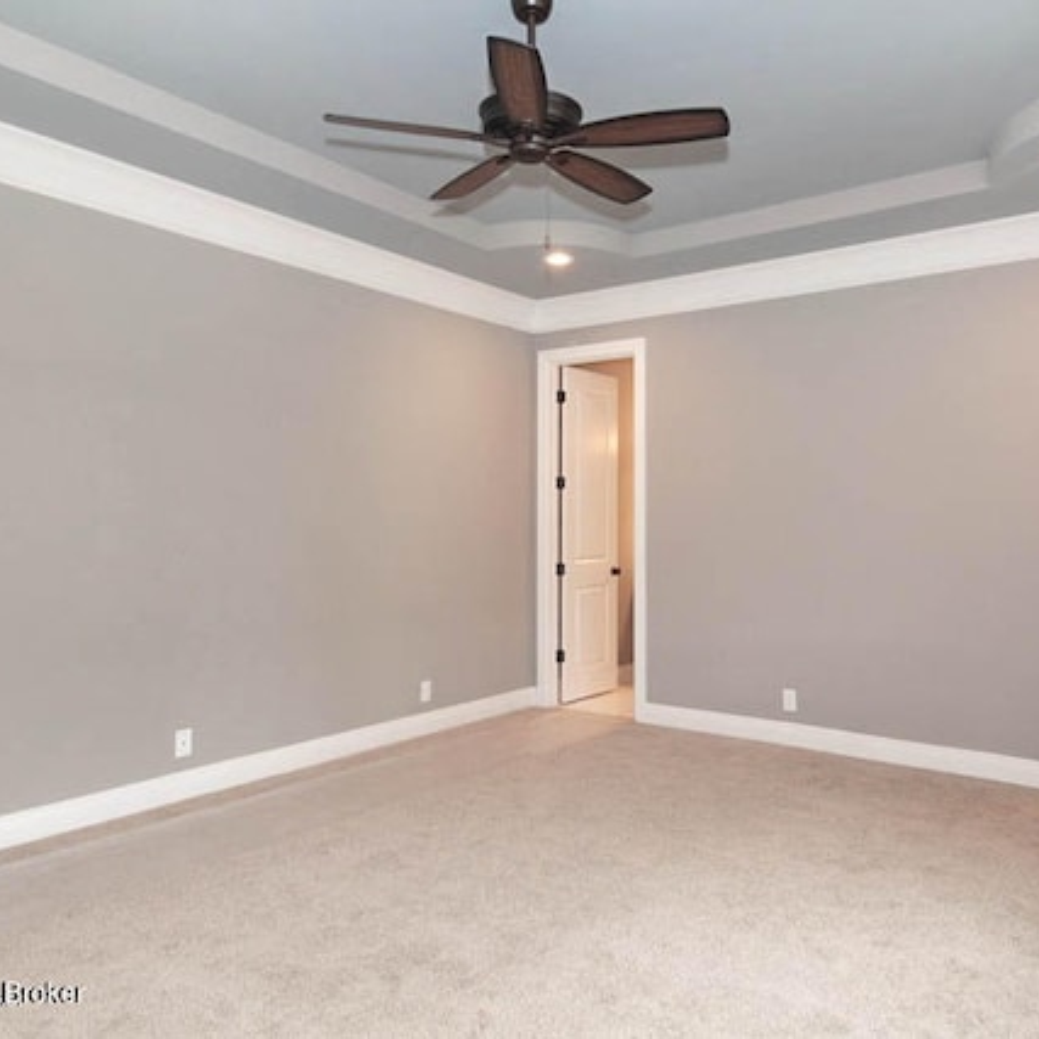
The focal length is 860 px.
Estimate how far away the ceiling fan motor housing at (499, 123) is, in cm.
262.9
